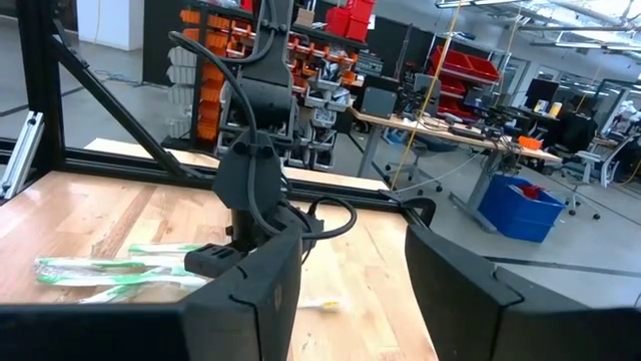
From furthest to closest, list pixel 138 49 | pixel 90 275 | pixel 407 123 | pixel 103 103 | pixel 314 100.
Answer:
1. pixel 138 49
2. pixel 407 123
3. pixel 314 100
4. pixel 103 103
5. pixel 90 275

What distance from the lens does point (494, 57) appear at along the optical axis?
16.604ft

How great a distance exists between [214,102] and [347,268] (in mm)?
2290

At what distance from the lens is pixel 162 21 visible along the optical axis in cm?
366.9

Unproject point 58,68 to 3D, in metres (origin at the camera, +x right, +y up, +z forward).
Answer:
(-0.439, 0.189, 0.533)

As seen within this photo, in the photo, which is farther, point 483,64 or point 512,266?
point 483,64

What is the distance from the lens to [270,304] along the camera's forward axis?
0.219 ft

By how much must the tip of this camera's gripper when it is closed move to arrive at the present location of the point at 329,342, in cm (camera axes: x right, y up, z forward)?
(-0.2, -17.7, 28.4)

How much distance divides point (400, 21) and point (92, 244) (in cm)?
523.6

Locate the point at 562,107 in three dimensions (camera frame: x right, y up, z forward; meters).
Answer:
(3.408, 1.052, 4.538)

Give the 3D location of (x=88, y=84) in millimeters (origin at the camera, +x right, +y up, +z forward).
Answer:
(-395, 164, 540)

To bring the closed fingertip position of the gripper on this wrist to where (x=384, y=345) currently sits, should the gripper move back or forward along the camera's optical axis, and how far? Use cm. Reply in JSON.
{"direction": "forward", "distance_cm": 29.9}

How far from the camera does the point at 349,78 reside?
2249 mm

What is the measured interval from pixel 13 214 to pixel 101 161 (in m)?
0.188

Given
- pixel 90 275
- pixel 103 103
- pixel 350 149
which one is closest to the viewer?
pixel 90 275

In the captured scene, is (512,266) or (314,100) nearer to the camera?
(314,100)

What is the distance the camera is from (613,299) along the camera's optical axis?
227.8cm

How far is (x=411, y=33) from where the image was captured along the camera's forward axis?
4762mm

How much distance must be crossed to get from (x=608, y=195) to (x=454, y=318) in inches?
242.05

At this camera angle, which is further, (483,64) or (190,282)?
(483,64)

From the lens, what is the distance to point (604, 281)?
97.50 inches

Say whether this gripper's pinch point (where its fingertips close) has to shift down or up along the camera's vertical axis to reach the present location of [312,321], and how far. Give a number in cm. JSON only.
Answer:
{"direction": "down", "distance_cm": 16.1}

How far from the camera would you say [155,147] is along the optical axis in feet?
1.991

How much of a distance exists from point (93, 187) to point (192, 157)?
0.725 feet

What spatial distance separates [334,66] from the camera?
214.1cm

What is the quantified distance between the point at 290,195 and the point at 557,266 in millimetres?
2749

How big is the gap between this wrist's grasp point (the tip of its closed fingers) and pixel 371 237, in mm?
550
